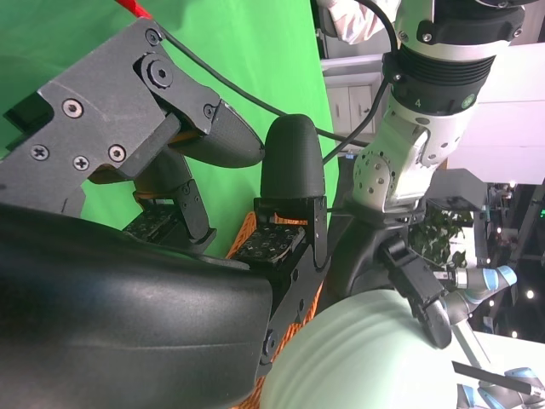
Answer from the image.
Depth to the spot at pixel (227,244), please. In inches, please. 17.3 in.
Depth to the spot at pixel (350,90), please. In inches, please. 78.5 in.
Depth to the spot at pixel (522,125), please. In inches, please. 81.1 in.
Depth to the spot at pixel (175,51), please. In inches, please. 13.2 in.
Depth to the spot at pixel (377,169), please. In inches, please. 12.3 in.
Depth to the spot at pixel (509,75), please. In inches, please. 74.9 in.
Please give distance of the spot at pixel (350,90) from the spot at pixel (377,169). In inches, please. 72.3 in.
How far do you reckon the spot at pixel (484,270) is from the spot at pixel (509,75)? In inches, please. 54.2 in.
